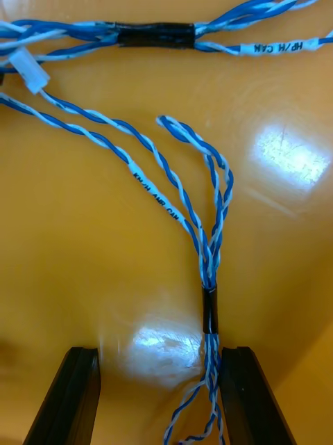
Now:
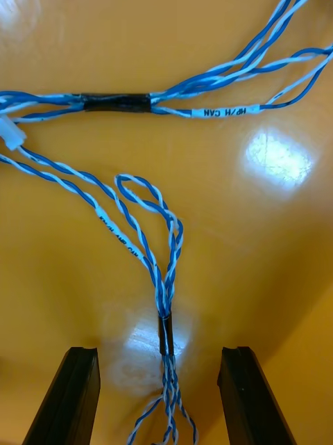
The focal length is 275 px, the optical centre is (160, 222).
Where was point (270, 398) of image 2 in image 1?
on the gripper
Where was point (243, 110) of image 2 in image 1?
[300, 44]
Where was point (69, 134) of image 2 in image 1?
[98, 77]
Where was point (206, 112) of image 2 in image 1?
[257, 48]
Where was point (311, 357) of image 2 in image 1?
out of view
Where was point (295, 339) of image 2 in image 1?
out of view
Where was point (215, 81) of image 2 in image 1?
[268, 8]
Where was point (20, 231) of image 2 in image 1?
[41, 197]
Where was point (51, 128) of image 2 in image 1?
[78, 71]
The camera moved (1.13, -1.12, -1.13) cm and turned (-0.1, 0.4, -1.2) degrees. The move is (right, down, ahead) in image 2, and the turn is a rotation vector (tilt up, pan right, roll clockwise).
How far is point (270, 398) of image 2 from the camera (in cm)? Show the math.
Match in image 1: it moves with the camera, so can't triangulate
Depth by eye ~ 7.8 cm
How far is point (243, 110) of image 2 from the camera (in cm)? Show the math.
Match in image 1: (300, 44)
Lens distortion: small
Without the rotation = (300, 44) rotated by (0.1, -0.4, 1.2) degrees = (301, 47)
Shift in y = 47 - 110 = -63 px
Pixels from centre = 47 - 222 = -175 px
Depth = (focal length * move down - pixels from centre * move ahead) / shift = (275 * (-1.12) - (-175) * (-1.13)) / (-63) = (-308 - 197.75) / (-63) = -505.75 / (-63) = 8.0 cm
